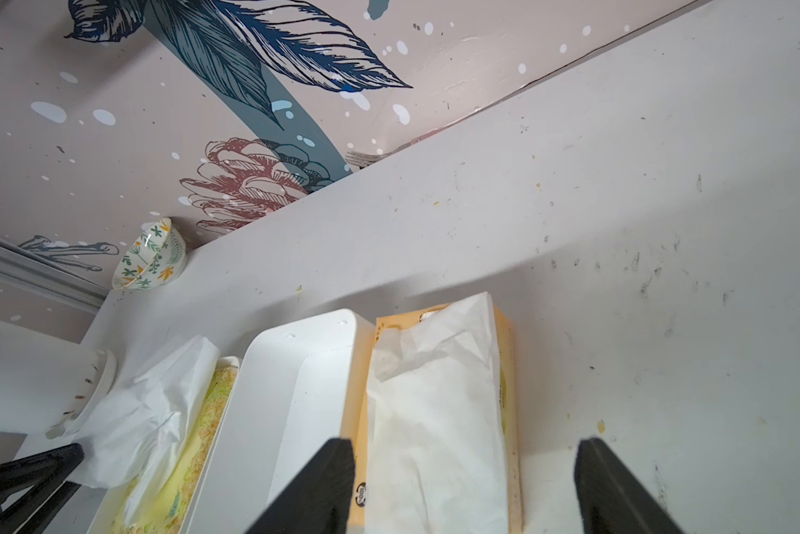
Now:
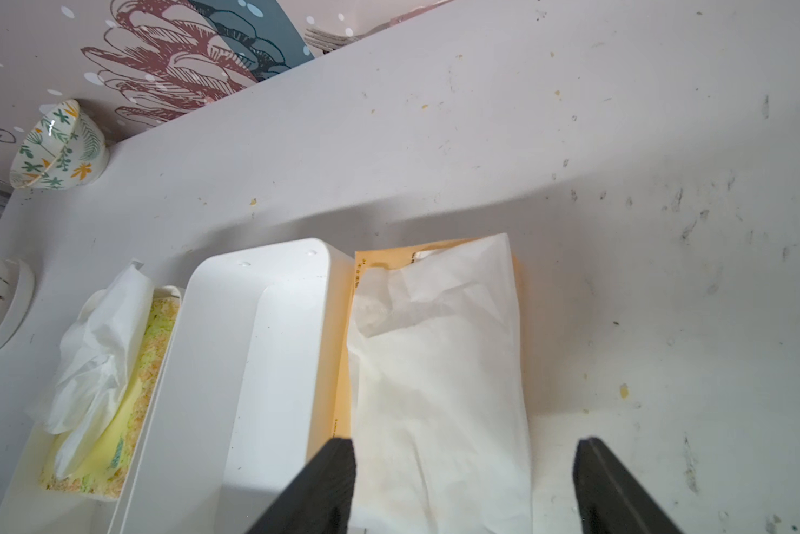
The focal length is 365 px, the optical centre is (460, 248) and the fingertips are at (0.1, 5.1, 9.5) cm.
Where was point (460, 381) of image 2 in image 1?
[452, 410]
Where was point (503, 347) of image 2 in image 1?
[484, 380]
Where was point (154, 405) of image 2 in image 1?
[210, 459]
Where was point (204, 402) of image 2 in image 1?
[249, 457]
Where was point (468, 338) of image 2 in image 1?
[458, 375]
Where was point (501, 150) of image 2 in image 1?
[495, 233]
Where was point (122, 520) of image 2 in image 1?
out of view
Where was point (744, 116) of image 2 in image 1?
[684, 192]
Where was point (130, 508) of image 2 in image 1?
out of view
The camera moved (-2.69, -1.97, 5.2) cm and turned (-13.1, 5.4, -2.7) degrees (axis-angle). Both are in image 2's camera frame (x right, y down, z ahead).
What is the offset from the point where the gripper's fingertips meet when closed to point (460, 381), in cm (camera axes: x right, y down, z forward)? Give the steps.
Match in image 1: (452, 410)
Lens distortion: small
With the camera's turn undone = (452, 410) rotated by (13.1, -5.4, 2.7) degrees = (414, 317)
Shift in y = 317 − 381 = -64 px
Pixels from centre = 317 − 248 = 69 px
Depth = (focal length × move down − pixels from centre × move ahead) ÷ shift = (365 × (-1.97) − 69 × 5.2) ÷ (-64) = (-719.05 − 358.8) ÷ (-64) = -1077.85 ÷ (-64) = 16.8 cm
Right of the camera ≈ 0.0 cm
Down from the camera ≈ 5.8 cm
Offset = (right, down, depth) − fingertips = (0.0, 5.8, 16.8) − (0.1, 5.1, 9.5) = (-0.1, 0.7, 7.3) cm
Is that point where the fingertips would close? no
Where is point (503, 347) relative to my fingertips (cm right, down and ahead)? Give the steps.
Match in image 1: (484, 380)
Lens distortion: small
With the camera's turn undone = (484, 380) rotated by (13.1, -5.4, 2.7) degrees = (445, 291)
Shift in x = 445 − 503 = -58 px
Pixels from centre = 445 − 460 = -15 px
Depth = (focal length × move right − pixels from centre × move ahead) ÷ shift = (365 × (-2.69) − (-15) × 5.2) ÷ (-58) = (-981.85 − (-78)) ÷ (-58) = -903.85 ÷ (-58) = 15.6 cm
Right of the camera ≈ 1.8 cm
Down from the camera ≈ 4.0 cm
Offset = (right, down, depth) − fingertips = (1.8, 4.0, 15.6) − (0.1, 5.1, 9.5) = (1.7, -1.1, 6.1) cm
Is that point where the fingertips would close? no
